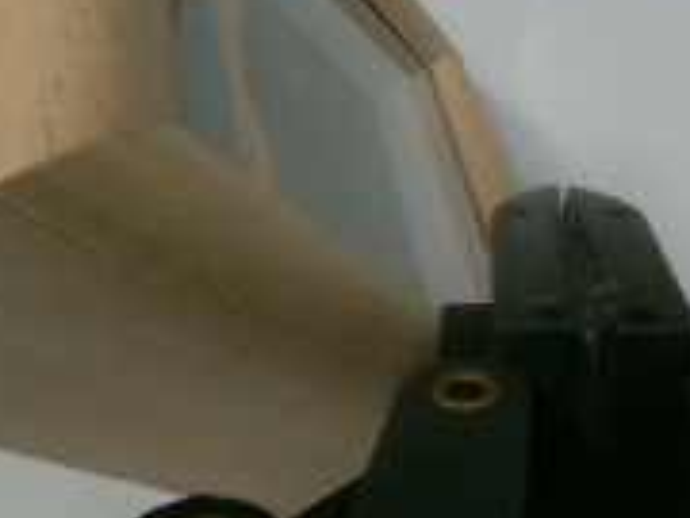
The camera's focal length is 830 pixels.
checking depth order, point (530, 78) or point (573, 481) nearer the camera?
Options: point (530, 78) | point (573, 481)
point (573, 481)
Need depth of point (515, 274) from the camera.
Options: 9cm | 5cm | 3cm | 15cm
9cm
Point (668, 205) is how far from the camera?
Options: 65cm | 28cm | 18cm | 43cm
18cm
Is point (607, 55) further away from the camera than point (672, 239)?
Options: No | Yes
Yes
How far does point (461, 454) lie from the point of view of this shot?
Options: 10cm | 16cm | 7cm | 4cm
7cm
